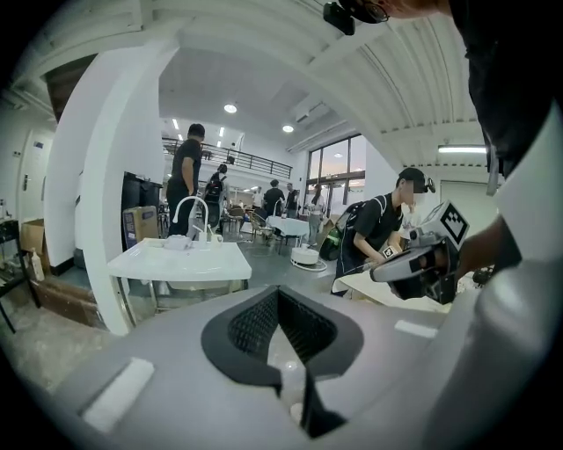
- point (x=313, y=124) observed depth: 4.90 m
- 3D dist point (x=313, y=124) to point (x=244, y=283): 6.55 m
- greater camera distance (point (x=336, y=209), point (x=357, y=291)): point (x=336, y=209)
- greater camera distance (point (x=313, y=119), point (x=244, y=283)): point (x=313, y=119)
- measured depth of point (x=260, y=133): 5.45 m
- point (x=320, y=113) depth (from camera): 4.05 m
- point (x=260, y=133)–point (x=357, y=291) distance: 6.83 m
